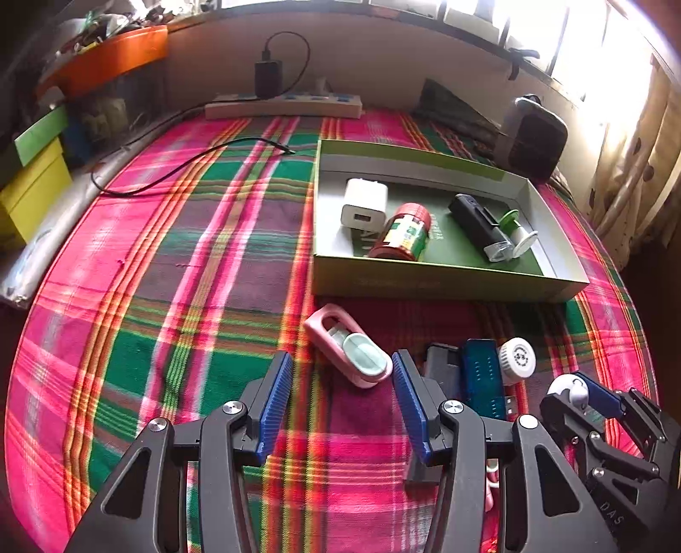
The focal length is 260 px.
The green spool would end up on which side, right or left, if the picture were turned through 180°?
Left

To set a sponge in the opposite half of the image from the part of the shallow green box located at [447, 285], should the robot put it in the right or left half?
Left

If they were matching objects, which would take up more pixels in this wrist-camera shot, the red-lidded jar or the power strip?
The red-lidded jar

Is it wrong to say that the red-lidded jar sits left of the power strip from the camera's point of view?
Yes

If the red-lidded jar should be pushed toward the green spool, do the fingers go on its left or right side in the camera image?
Left

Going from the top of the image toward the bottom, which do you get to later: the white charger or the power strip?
The white charger

